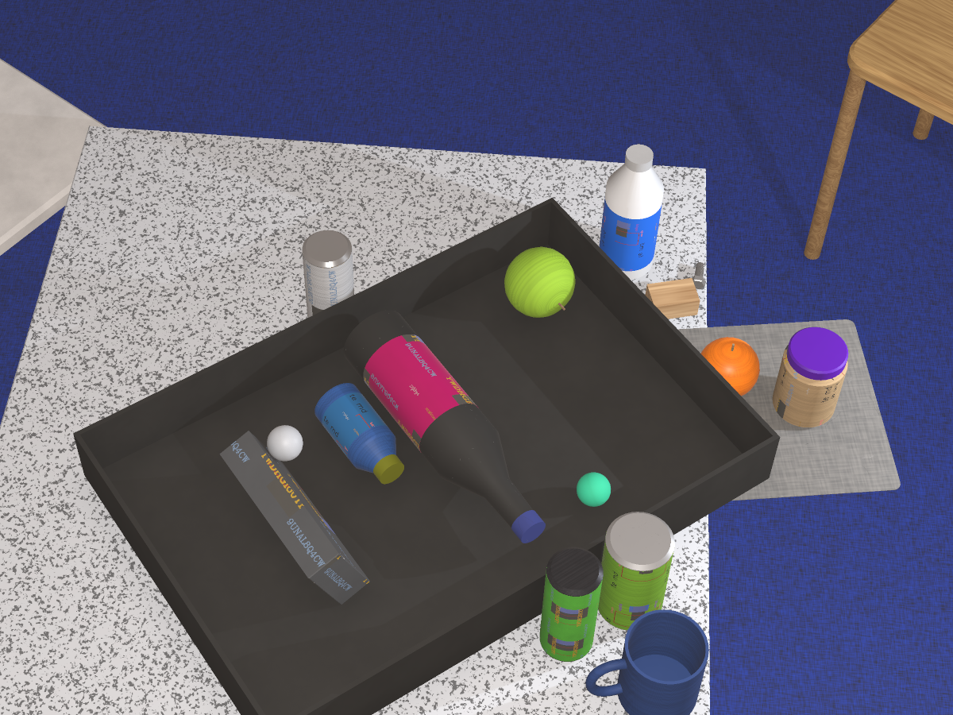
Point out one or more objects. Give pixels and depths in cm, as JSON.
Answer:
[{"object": "block", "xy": [674, 298], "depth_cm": 199.2}, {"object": "can", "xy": [570, 604], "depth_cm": 164.3}]

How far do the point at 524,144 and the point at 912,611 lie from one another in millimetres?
1117

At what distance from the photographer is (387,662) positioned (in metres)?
1.646

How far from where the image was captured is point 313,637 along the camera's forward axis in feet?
5.713

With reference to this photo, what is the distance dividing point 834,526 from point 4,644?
1430 mm

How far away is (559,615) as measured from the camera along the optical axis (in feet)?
5.463

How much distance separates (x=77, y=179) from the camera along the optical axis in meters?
2.118

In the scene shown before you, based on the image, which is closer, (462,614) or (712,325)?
(462,614)

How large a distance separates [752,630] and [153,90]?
1.512 metres

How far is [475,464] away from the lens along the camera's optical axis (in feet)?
5.900

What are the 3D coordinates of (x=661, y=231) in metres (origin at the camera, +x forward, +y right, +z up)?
(2.088, 0.219, 0.148)

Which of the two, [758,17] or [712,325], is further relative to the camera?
[758,17]

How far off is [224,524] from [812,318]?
1458 mm

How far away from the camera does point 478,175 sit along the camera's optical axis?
2.137 m

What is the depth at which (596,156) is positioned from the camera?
3.221 m

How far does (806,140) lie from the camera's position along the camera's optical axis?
10.688 feet

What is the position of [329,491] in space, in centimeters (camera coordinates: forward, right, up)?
(184.8, -15.3, -14.0)

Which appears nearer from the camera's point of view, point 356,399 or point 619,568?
point 619,568
